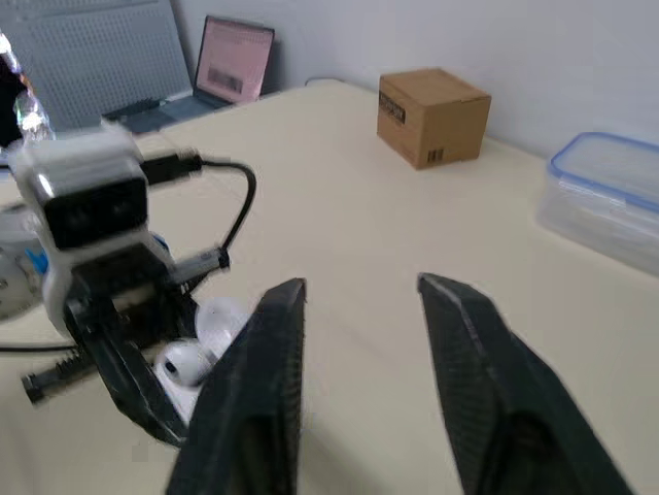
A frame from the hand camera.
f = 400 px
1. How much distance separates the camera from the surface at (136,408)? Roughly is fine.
around 15 centimeters
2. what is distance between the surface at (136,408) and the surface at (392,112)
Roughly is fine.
around 54 centimeters
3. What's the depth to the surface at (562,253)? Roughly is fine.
around 43 centimeters
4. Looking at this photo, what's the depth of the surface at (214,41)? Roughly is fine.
around 112 centimeters
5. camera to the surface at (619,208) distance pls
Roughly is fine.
around 39 centimeters
